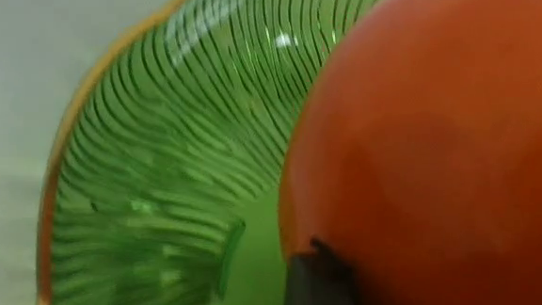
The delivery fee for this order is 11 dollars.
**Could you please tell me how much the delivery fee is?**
The delivery fee is 11 dollars.

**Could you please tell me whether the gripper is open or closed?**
I'm afraid it isn't possible to tell, because the gripper's fingers can't be seen clearly in this photo.

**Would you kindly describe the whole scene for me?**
A large, smooth reddish-orange object fills the right side of this blurry close-up. Behind it is a shiny green dish with curved ridges and an orange-brown rim, and a pale grey surface shows at the left. There is also a dark shape near the bottom.

**Camera distance of the plate seen at [152, 145]?**
246 mm.

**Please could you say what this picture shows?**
It shows a blurry close-up of a rounded reddish-orange object in front of a ridged green dish with an orange-brown rim.

**Depth to point [120, 121], please.**
242 mm.

